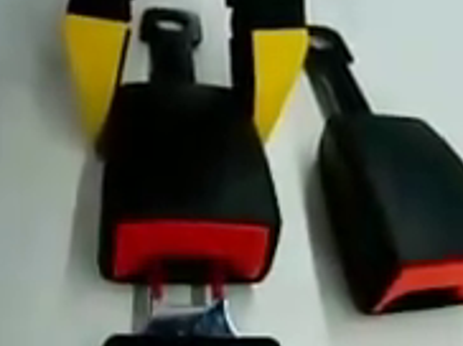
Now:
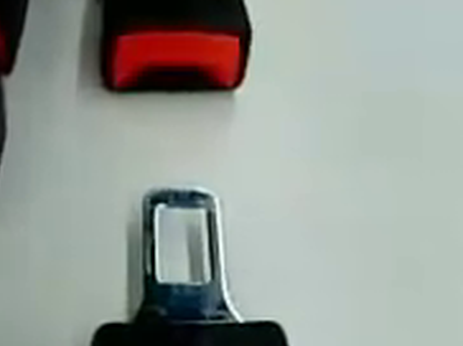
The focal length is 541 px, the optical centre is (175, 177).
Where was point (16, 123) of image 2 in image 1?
hidden
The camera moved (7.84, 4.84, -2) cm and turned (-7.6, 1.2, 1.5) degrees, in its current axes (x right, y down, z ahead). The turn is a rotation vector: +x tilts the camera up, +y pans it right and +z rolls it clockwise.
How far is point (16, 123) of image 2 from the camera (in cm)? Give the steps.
Match in image 1: hidden, so can't triangulate
Depth by eye ≈ 18.4 cm
